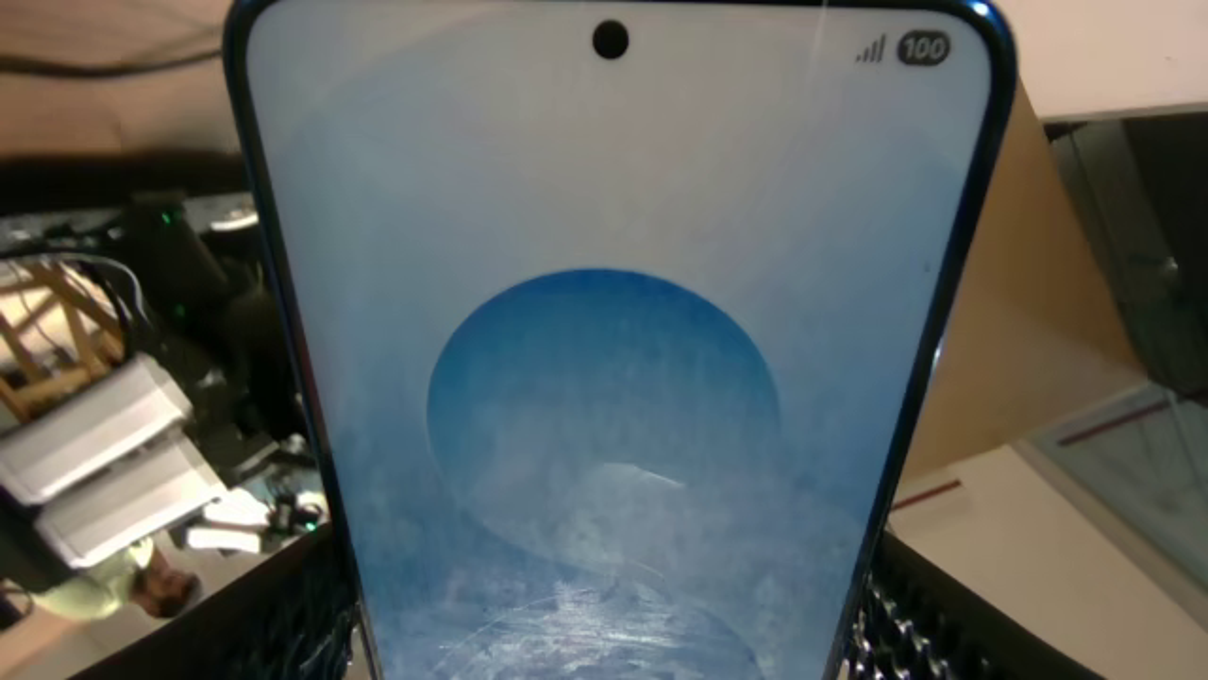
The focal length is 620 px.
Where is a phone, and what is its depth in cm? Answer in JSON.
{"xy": [618, 204], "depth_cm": 6.4}
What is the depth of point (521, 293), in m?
0.069
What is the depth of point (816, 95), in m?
0.059
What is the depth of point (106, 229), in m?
0.381
